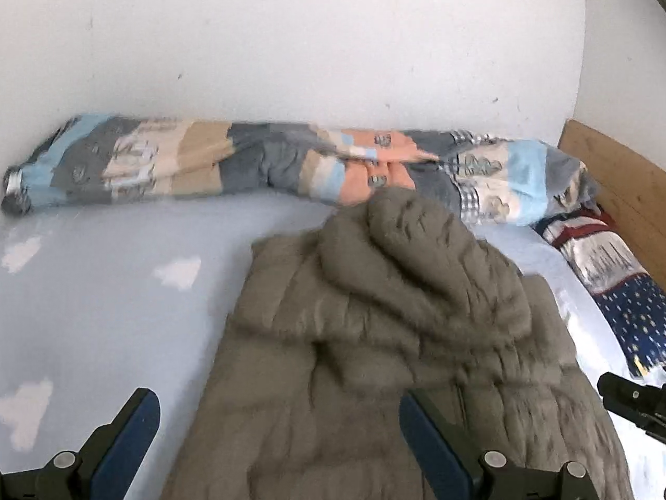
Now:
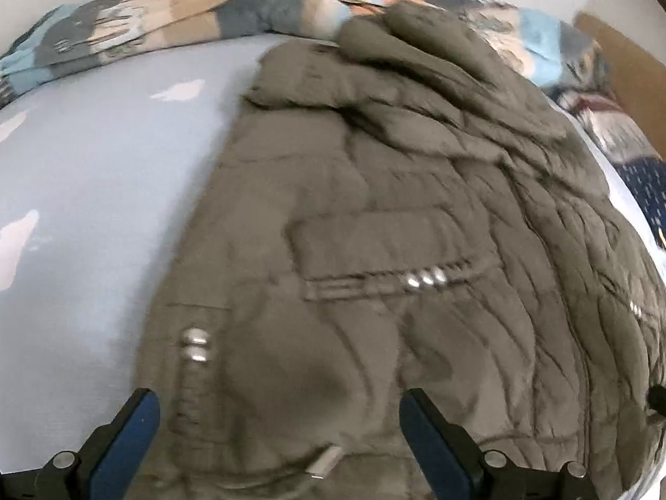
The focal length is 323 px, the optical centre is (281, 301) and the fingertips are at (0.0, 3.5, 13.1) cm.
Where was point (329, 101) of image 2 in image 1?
[300, 336]
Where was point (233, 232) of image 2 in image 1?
[209, 476]
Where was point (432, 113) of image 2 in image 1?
[391, 346]
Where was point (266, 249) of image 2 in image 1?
[232, 492]
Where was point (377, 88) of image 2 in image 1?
[343, 326]
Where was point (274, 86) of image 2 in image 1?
[255, 314]
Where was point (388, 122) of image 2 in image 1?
[347, 367]
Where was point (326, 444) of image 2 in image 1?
out of view
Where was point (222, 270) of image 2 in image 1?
out of view
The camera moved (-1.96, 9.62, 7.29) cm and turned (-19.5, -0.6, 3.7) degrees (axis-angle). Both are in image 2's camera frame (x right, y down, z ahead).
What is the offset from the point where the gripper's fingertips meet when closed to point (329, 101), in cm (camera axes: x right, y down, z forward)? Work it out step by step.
Same point in image 1: (300, 336)
Lens distortion: too large to triangulate
Depth ≈ 23.6 cm
Right of the camera ≈ 4.2 cm
Down from the camera ≈ -17.1 cm
From the fingertips = (right, down, depth) - fingertips = (4.2, -17.1, 23.6) - (0.0, 3.5, 13.1) = (4.2, -20.6, 10.5) cm
Between the fingers? no
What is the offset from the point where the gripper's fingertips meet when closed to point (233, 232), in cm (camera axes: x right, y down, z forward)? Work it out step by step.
Same point in image 1: (209, 476)
Lens distortion: too large to triangulate
Depth ≈ 17.5 cm
Right of the camera = (x - centre x) * depth / focal length = (233 - 281) * 17.5 / 323 = -2.6 cm
Down from the camera = (y - centre y) * depth / focal length = (232 - 301) * 17.5 / 323 = -3.7 cm
From the fingertips = (right, down, depth) - fingertips = (-2.6, -3.7, 17.5) - (0.0, 3.5, 13.1) = (-2.6, -7.2, 4.4) cm
Between the fingers? no
